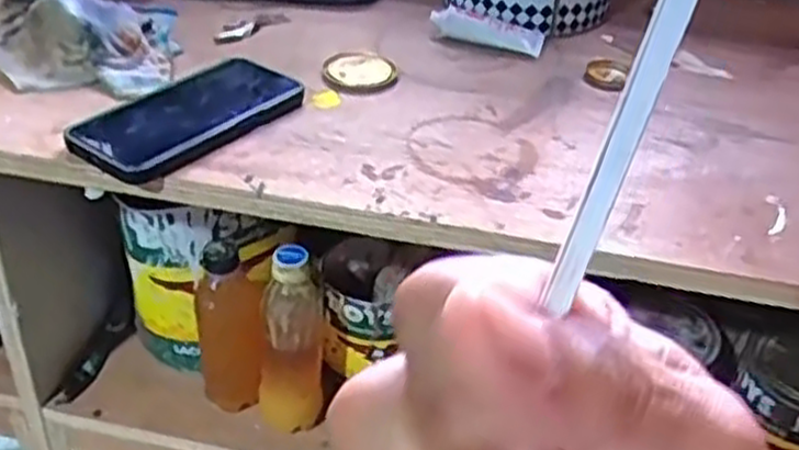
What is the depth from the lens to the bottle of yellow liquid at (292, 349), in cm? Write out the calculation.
Opposite edges: (295, 244), (289, 433)
True size parallel to the image plane ≈ 17.0 cm
Size in the image = sqrt((295 - 289)^2 + (433 - 244)^2) = 189 px
Focal length ≈ 840 px
Distance = focal length * true size / size in the image = 840 * 17.0 / 189 = 75.6 cm
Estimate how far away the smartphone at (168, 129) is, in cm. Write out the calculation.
Opposite edges: (87, 161), (290, 76)
True size parallel to the image plane ≈ 15.8 cm
Size in the image = sqrt((290 - 87)^2 + (161 - 76)^2) = 220 px
Distance = focal length * true size / size in the image = 840 * 15.8 / 220 = 60.3 cm
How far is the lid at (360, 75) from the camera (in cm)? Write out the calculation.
Opposite edges: (321, 72), (398, 72)
True size parallel to the image plane ≈ 6.3 cm
Size in the image = 398 - 321 = 77 px
Distance = focal length * true size / size in the image = 840 * 6.3 / 77 = 68.7 cm
